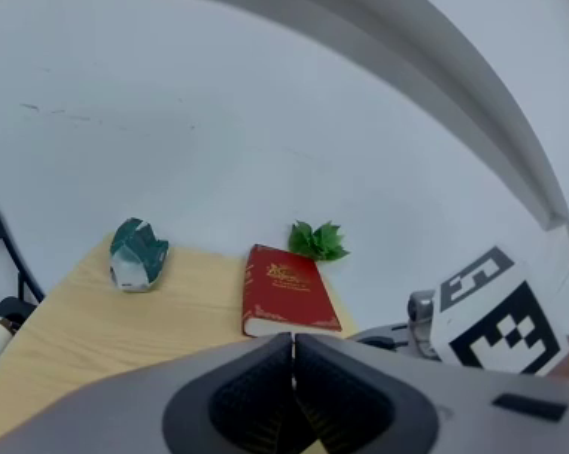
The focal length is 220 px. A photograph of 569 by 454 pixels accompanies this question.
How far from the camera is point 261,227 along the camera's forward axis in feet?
1.959

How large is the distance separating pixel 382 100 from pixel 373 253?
0.475 m

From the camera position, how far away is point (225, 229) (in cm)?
57.9

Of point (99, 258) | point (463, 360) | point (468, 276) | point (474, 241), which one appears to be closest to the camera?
point (463, 360)

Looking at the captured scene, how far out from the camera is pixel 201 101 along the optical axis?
1.485ft

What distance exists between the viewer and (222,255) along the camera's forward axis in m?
0.591

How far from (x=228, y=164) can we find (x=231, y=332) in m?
0.368

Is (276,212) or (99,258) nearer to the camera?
(99,258)

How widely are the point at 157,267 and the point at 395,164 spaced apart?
66.3 cm

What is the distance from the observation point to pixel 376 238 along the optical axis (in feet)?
2.280

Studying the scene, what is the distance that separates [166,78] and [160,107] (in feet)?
0.224

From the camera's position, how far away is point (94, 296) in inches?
12.35

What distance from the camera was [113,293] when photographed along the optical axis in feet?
1.113

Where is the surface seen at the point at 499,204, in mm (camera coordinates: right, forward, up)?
(1008, 799, 102)

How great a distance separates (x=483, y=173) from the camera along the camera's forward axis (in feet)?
2.306

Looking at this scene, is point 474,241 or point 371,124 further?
point 474,241

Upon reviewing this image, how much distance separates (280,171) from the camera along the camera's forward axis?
0.552m

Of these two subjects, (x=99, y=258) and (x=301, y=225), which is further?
(x=301, y=225)

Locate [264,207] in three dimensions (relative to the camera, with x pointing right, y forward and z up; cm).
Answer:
(-5.2, 57.9, 5.0)

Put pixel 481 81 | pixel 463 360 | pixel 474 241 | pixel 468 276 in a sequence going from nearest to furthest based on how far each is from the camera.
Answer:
pixel 463 360
pixel 468 276
pixel 481 81
pixel 474 241

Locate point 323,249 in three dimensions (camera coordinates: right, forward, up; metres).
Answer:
(0.111, 0.623, -0.063)

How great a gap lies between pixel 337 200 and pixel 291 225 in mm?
148

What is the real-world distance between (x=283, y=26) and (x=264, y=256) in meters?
0.563
